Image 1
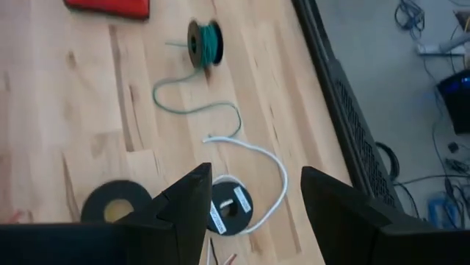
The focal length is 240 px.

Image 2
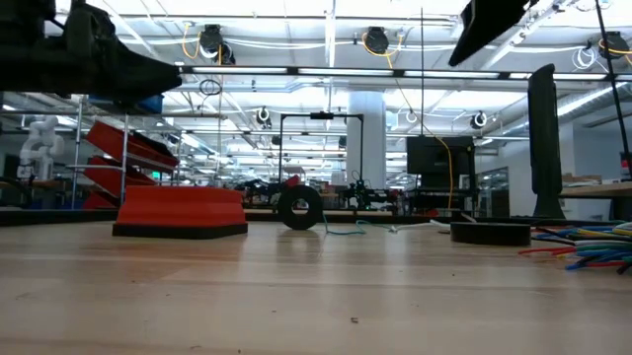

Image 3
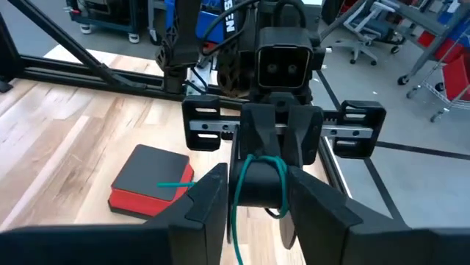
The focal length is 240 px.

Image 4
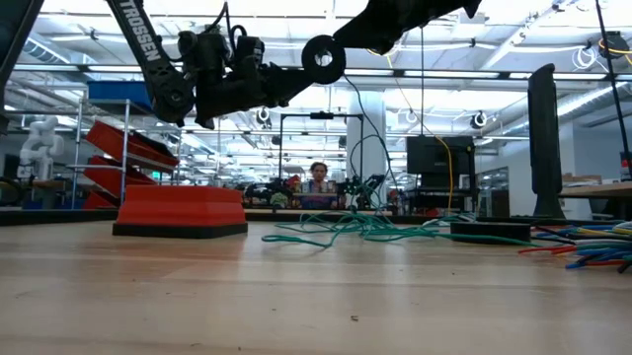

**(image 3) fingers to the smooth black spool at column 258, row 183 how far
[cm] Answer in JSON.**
{"answer_cm": 2.0}

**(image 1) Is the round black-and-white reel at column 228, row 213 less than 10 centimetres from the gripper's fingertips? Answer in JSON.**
{"answer": false}

